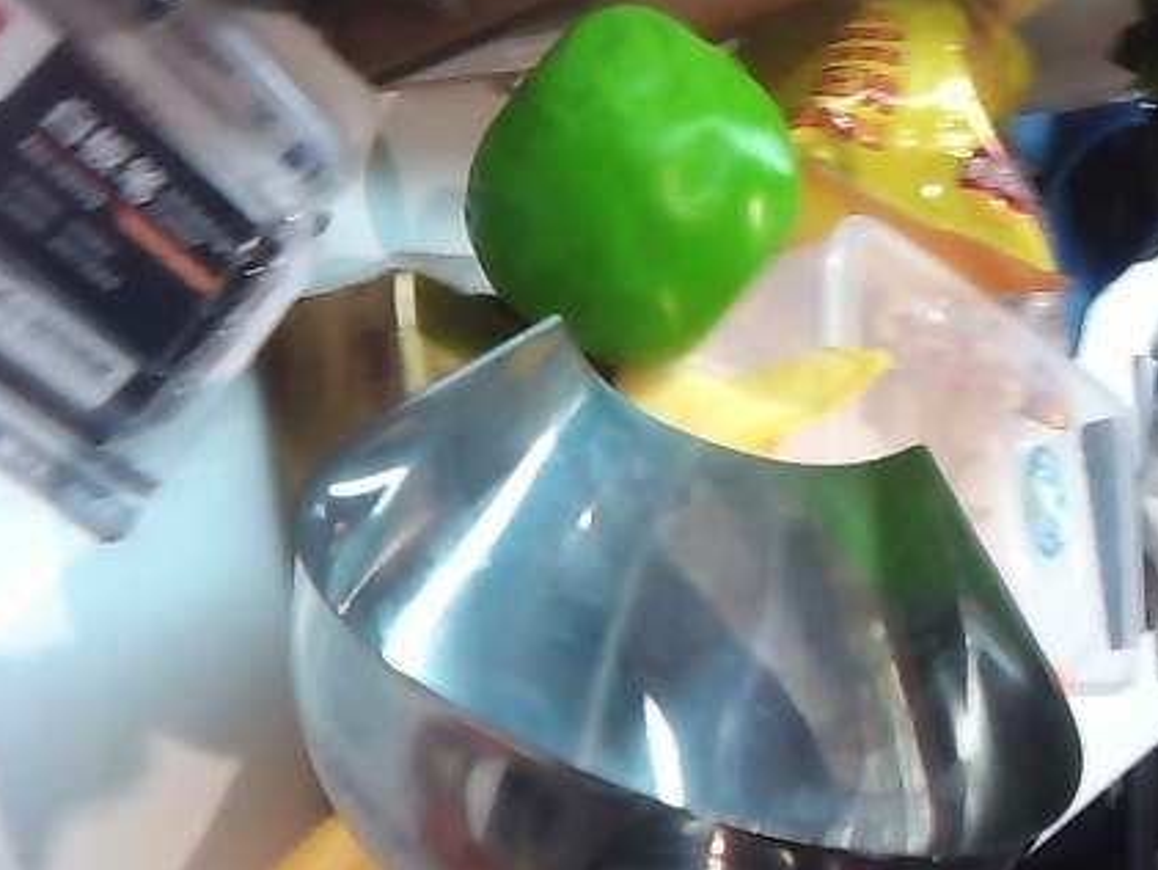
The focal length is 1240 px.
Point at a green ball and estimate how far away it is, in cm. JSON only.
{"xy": [631, 174], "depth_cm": 27.9}
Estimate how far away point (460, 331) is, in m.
0.30
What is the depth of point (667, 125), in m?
0.28
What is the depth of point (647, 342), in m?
0.31
